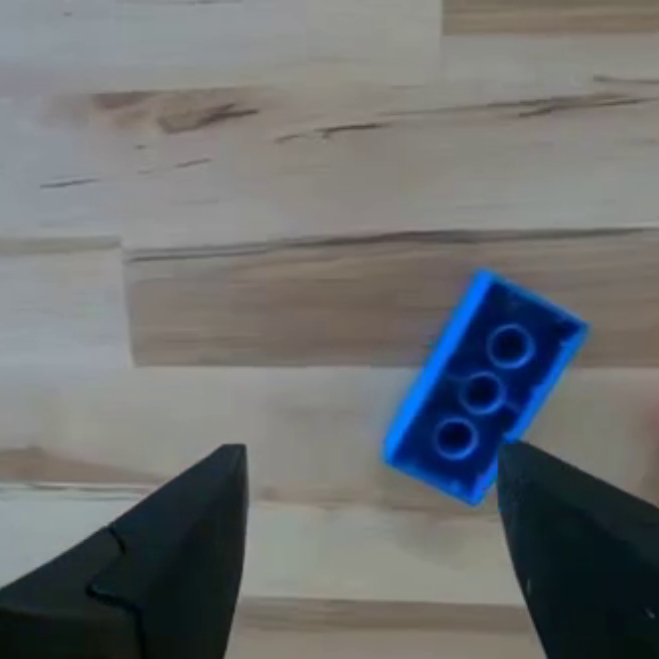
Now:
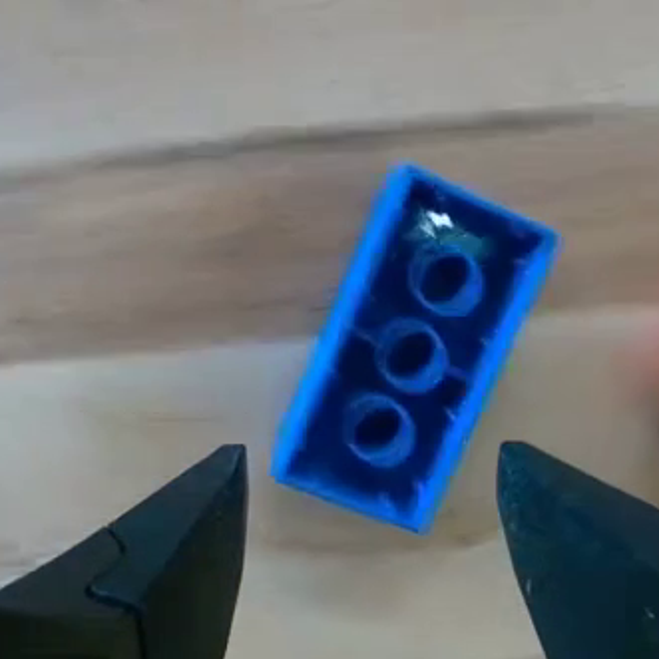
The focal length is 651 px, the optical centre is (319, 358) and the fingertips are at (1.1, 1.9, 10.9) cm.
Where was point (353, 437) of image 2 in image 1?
[438, 441]
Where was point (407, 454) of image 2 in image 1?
[472, 455]
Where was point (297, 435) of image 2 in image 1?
[400, 436]
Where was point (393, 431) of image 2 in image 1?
[465, 440]
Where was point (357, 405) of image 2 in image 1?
[443, 421]
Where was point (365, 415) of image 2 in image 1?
[447, 427]
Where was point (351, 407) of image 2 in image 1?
[438, 422]
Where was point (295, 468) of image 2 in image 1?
[398, 457]
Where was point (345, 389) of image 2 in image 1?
[435, 411]
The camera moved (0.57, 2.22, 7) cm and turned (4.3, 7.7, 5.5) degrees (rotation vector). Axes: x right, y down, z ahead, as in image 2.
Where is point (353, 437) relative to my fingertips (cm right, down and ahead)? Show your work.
In image 1: (438, 441)
Lens distortion: small
Without the rotation = (438, 441) rotated by (-4.3, -7.7, -5.5) degrees = (360, 482)
Shift in y = 482 - 437 = 45 px
Pixels from centre = 482 - 358 = 124 px
Depth = (focal length · move down - pixels from centre · move ahead) / shift = (651 · 2.22 - 124 · 7) / 45 = (1445.22 - 868) / 45 = 577.22 / 45 = 12.8 cm
Right of the camera = (x - centre x) · depth / focal length = (353 - 319) · 12.8 / 651 = 0.7 cm
Down from the camera = (y - centre y) · depth / focal length = (437 - 358) · 12.8 / 651 = 1.6 cm
Offset = (right, down, depth) - fingertips = (0.7, 1.6, 12.8) - (1.1, 1.9, 10.9) = (-0.4, -0.3, 1.9) cm
Between the fingers? no
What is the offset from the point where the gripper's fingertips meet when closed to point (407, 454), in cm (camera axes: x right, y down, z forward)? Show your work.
In image 1: (472, 455)
Lens distortion: small
Without the rotation = (472, 455) rotated by (-4.3, -7.7, -5.5) degrees = (394, 492)
Shift in y = 492 - 454 = 38 px
Pixels from centre = 492 - 358 = 134 px
Depth = (focal length · move down - pixels from centre · move ahead) / shift = (651 · 2.22 - 134 · 7) / 38 = (1445.22 - 938) / 38 = 507.22 / 38 = 13.3 cm
Right of the camera = (x - centre x) · depth / focal length = (407 - 319) · 13.3 / 651 = 1.8 cm
Down from the camera = (y - centre y) · depth / focal length = (454 - 358) · 13.3 / 651 = 2.0 cm
Offset = (right, down, depth) - fingertips = (1.8, 2.0, 13.3) - (1.1, 1.9, 10.9) = (0.7, 0.1, 2.4) cm
Between the fingers? no
